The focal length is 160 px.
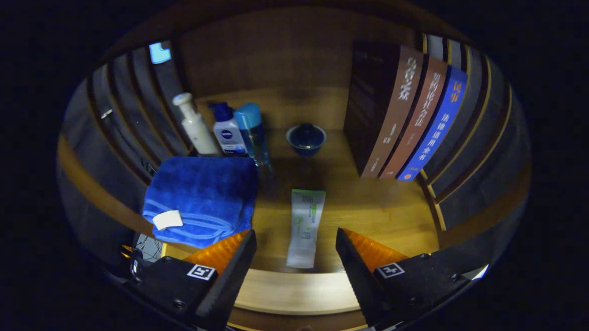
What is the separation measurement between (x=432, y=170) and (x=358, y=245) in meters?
0.246

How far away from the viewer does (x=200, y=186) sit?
21.4 centimetres

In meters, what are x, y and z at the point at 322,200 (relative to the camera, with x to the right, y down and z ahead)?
(0.046, 0.066, 0.260)

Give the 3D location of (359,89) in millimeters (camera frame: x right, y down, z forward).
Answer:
(117, -159, 252)

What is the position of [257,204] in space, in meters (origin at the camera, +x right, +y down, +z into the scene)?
(-0.062, 0.074, 0.261)

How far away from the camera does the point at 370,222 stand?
8.88 inches

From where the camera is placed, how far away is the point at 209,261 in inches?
3.12

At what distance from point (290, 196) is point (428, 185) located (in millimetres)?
267

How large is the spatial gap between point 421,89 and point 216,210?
314 millimetres

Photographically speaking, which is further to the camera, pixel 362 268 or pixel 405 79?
pixel 405 79

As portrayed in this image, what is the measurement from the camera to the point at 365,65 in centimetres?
19.8

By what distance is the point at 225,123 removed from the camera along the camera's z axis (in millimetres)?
279

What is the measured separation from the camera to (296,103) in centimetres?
35.3

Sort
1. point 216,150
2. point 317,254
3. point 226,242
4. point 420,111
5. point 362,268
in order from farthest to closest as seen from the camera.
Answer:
point 216,150
point 317,254
point 420,111
point 226,242
point 362,268

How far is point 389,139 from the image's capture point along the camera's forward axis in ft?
0.681

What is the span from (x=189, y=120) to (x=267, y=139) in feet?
0.610

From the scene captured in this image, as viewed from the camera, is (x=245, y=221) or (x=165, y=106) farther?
(x=165, y=106)

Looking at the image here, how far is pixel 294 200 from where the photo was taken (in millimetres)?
264

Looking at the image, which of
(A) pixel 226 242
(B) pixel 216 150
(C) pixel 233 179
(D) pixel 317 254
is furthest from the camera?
(B) pixel 216 150

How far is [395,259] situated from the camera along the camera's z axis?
7.4 centimetres

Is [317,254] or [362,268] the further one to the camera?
[317,254]

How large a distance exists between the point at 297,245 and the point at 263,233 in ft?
0.183

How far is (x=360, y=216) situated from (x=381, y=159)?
0.111m
